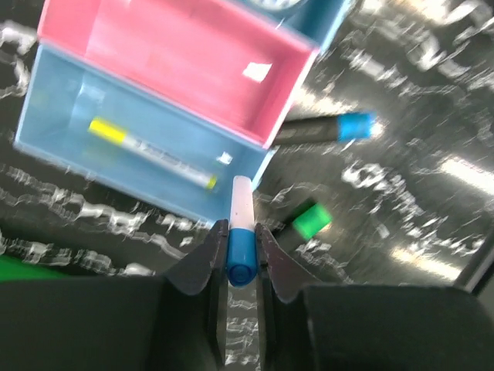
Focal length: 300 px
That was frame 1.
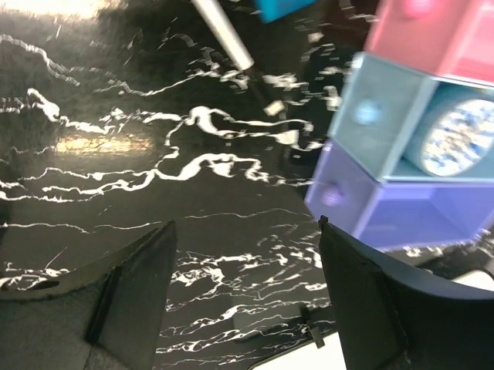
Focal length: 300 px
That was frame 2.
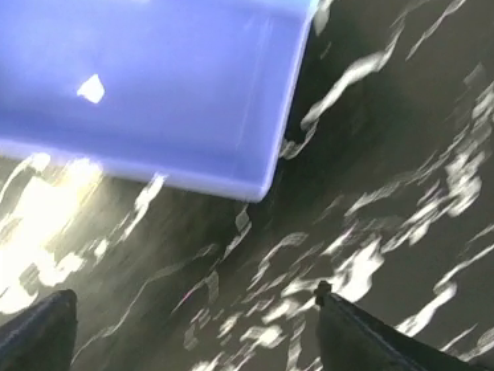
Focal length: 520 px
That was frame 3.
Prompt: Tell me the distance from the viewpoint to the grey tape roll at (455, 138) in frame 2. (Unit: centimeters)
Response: 21.2 cm from the camera.

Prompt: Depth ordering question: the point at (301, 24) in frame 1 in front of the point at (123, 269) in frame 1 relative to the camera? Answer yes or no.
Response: Yes

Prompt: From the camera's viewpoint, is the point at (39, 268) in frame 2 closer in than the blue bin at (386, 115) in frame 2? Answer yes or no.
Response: No

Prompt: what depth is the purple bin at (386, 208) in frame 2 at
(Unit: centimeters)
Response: Maybe 32.5 cm.

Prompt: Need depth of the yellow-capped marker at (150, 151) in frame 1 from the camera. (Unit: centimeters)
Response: Around 27.8 cm.

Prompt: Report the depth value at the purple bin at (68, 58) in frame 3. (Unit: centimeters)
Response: That's 25.5 cm.

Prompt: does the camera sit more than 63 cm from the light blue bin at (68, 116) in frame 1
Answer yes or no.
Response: No

